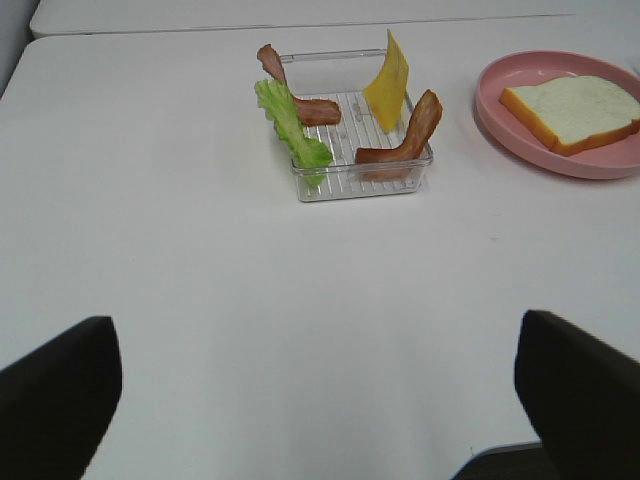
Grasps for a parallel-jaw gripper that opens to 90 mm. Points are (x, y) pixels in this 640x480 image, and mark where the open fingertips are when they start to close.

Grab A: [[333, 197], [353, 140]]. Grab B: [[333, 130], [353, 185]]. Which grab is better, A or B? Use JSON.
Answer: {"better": "A", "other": "finger_hits_object"}

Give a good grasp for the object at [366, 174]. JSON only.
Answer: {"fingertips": [[315, 136], [342, 196]]}

